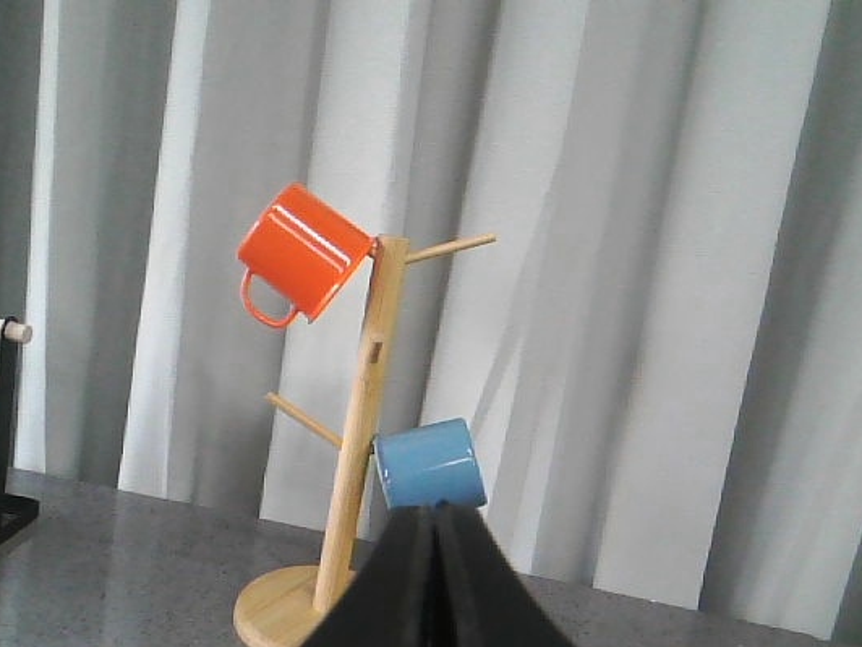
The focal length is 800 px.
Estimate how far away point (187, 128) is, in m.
0.649
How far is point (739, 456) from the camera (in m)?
0.712
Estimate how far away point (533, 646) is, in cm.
7.6
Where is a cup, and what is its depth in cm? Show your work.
Position in the image: (300, 247)
Edge pixels: (251, 230), (335, 293)
Size in the image = √((335 − 251)² + (293 − 230)²) = 105 px
Real size ≈ 6.7 cm
Depth = focal length × real size / size in the image = 800 × 6.7 / 105 = 51.0 cm
